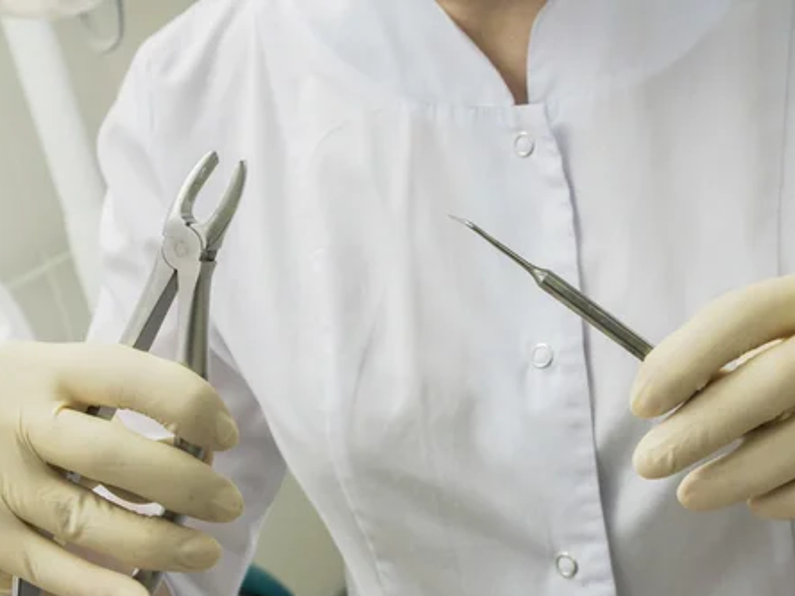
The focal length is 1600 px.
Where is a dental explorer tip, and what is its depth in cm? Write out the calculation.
Pixel: (498, 246)
Opposite edges: (450, 213), (538, 271)
Apparent size = √((538 − 450)² + (271 − 213)²) = 105 px
Real size ≈ 3.0 cm
Depth = focal length × real size ÷ apparent size = 1600 × 3.0 ÷ 105 = 45.7 cm
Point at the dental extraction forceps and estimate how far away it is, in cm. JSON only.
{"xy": [192, 353], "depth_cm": 50.6}
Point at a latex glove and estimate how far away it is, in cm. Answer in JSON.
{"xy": [94, 448], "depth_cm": 50.5}
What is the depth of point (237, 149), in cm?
57.0
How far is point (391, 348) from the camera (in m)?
0.53
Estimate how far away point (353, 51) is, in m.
0.55
